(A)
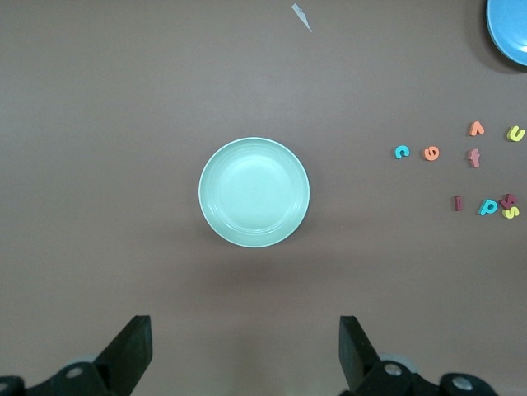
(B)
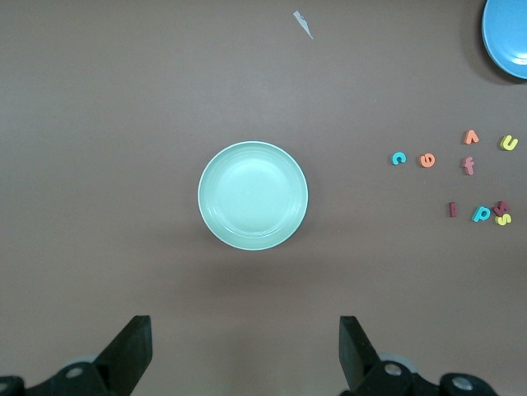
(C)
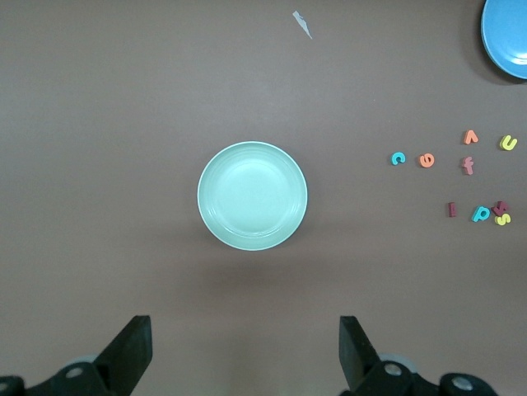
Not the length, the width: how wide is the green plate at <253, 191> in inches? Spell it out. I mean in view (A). Eight inches
